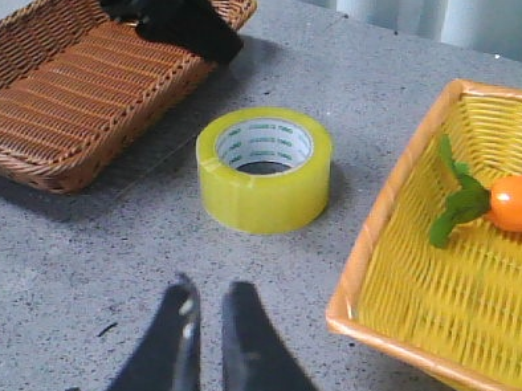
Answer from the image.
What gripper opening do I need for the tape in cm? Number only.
10.3
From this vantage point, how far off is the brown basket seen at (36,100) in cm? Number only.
68.2
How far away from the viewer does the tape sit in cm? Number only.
58.9
